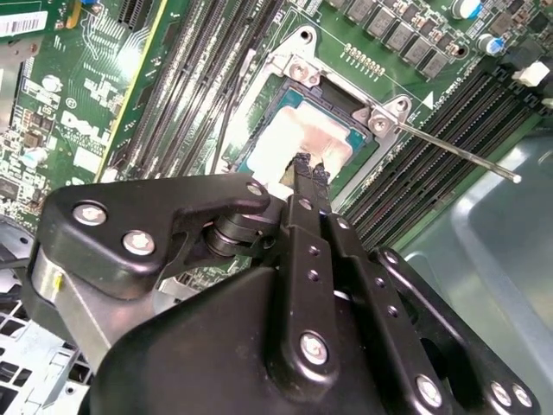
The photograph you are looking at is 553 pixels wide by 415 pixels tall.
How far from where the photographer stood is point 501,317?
0.464 ft

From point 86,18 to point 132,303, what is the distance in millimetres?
141

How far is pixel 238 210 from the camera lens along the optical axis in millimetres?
104

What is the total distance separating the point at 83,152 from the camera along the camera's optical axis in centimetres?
18.6

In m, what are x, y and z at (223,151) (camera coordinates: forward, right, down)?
(0.180, -0.027, -0.028)

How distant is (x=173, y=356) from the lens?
0.181 feet

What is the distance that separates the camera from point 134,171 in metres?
0.18

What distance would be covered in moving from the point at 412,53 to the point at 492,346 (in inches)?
4.99

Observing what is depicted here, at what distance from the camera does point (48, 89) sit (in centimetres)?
16.5

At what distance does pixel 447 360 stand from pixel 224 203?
76 millimetres

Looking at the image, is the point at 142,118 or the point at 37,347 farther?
the point at 37,347

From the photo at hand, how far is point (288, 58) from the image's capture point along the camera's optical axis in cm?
15.3

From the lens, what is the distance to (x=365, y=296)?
87mm

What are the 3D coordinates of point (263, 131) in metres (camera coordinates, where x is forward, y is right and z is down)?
(0.167, -0.006, -0.036)

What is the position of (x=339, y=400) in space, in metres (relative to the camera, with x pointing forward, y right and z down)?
(0.063, 0.012, 0.036)

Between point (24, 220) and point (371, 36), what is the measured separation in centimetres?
22.6

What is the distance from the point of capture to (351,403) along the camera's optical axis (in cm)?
6.4

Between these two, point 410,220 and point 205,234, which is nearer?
point 205,234

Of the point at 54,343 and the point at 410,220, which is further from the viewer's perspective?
the point at 54,343

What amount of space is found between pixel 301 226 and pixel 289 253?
0.02 metres

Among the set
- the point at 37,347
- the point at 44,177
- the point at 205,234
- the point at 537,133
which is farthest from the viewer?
the point at 37,347

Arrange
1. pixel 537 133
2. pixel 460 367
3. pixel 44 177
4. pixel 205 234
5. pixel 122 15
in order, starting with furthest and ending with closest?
pixel 44 177, pixel 537 133, pixel 122 15, pixel 205 234, pixel 460 367

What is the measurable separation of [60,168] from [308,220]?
15.6 centimetres
